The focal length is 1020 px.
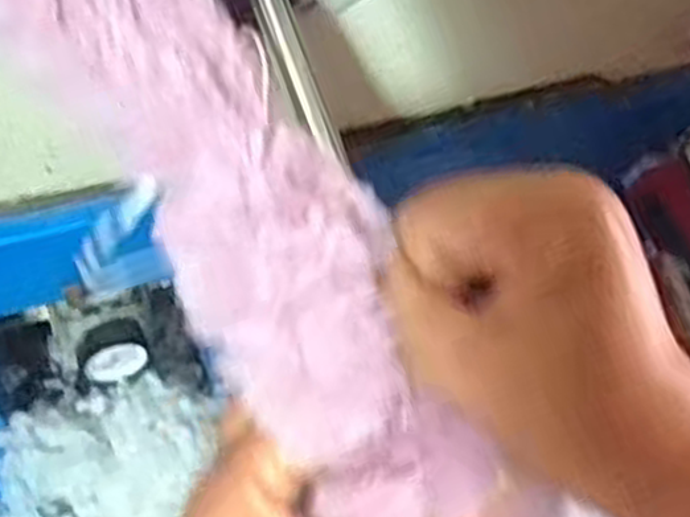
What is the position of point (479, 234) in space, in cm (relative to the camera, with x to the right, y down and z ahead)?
(3.5, -0.6, 26.9)

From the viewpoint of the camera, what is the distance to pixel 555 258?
0.265 m

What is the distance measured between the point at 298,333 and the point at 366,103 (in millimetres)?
328

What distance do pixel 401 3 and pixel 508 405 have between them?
274mm

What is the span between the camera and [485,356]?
0.871 ft

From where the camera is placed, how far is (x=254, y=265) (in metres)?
0.257

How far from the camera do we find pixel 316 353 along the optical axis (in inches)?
9.92

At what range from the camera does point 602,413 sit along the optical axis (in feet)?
0.888

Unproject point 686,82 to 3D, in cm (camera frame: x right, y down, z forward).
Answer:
(20.8, -10.7, 62.6)

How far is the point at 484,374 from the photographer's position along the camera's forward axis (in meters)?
0.265

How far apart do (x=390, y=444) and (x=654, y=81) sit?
42.4cm

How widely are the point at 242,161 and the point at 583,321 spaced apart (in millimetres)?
98

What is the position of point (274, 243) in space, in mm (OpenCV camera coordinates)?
(-18, -4, 254)

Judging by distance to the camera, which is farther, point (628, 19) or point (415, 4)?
point (628, 19)

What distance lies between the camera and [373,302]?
0.262m

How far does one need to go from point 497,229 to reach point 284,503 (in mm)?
93

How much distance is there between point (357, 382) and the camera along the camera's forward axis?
0.256 metres

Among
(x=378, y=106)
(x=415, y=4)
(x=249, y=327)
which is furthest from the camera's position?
(x=378, y=106)

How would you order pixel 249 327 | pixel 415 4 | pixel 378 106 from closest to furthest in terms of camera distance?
pixel 249 327, pixel 415 4, pixel 378 106

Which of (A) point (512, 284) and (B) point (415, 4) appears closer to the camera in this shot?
(A) point (512, 284)

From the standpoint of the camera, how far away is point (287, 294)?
0.817ft

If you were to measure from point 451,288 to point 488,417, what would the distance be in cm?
3.5
